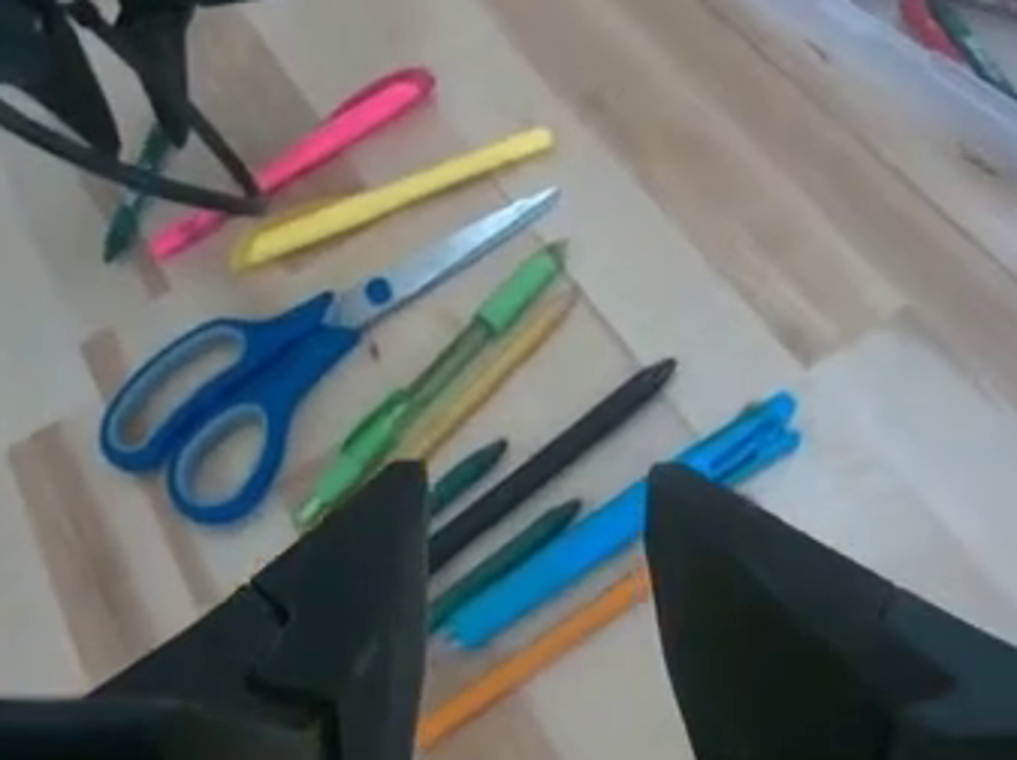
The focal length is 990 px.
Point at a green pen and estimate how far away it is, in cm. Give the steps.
Location: (387, 426)
Edges: (296, 518), (563, 251)
Size in pixels = sqrt((563 - 296)^2 + (518 - 251)^2) = 378 px
True size ≈ 13.8 cm
Distance from the camera = focal length * true size / size in pixels = 990 * 13.8 / 378 = 36.1 cm
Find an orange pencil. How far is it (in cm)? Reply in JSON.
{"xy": [614, 601], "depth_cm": 31.2}
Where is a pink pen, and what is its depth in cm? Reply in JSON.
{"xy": [393, 98], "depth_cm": 41.7}
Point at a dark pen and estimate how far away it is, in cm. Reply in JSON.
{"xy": [629, 399], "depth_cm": 34.0}
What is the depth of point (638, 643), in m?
0.308
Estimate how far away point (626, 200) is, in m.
0.381
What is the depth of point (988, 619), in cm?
29.2
